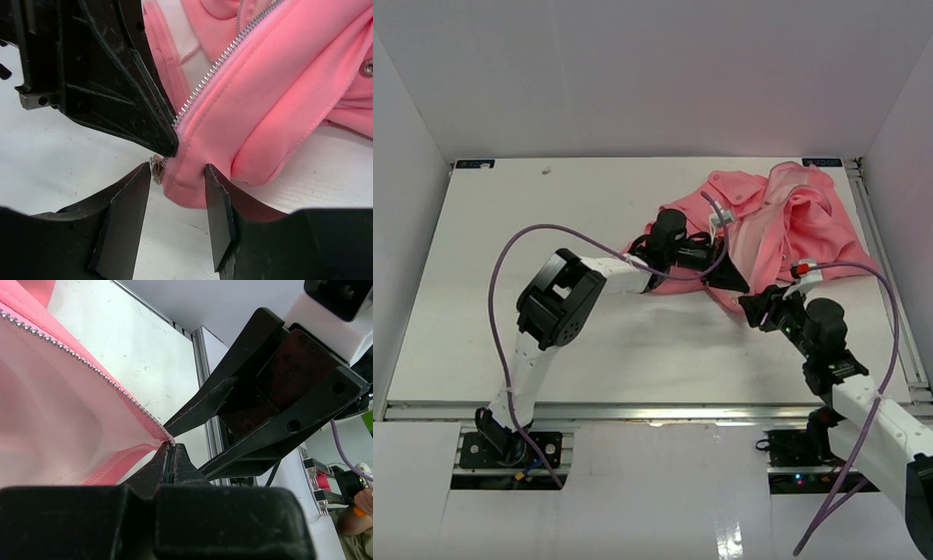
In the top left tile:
The zipper teeth @ (220, 64) sits 7 cm from the gripper's fingertips.
Laterally, the jacket @ (274, 87) lies away from the gripper tips by 6 cm to the right.
